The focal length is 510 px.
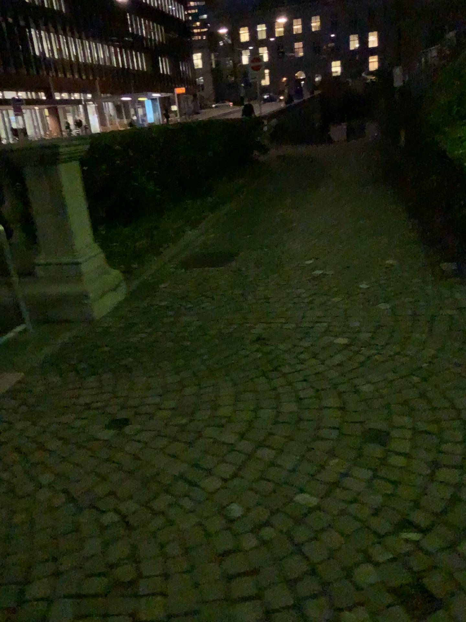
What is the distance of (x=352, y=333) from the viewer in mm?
3438

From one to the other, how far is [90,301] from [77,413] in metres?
1.63

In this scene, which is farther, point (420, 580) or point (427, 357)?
point (427, 357)

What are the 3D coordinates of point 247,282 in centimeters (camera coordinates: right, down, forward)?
(14, -21, 473)

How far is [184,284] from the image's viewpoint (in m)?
4.93

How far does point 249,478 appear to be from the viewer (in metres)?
2.17

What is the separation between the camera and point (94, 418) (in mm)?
2826

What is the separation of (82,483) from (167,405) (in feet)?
2.23

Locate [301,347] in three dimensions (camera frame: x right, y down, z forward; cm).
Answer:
(44, 28, 331)

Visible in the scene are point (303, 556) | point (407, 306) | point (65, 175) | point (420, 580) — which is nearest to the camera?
point (420, 580)

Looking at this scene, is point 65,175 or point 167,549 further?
point 65,175

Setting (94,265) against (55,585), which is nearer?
(55,585)

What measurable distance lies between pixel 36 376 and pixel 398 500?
2419 millimetres

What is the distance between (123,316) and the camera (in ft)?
14.1

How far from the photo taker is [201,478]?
7.23 feet

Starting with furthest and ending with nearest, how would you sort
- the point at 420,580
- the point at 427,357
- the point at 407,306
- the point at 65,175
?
1. the point at 65,175
2. the point at 407,306
3. the point at 427,357
4. the point at 420,580

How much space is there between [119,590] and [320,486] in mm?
846

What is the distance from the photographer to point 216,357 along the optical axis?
3.33 metres

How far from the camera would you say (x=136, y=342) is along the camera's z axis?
3750mm

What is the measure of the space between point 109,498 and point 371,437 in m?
1.19

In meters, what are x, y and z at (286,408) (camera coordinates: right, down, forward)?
(0.28, 0.54, 2.65)

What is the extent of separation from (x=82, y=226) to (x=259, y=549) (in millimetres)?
3232

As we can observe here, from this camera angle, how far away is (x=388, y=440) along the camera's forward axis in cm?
232
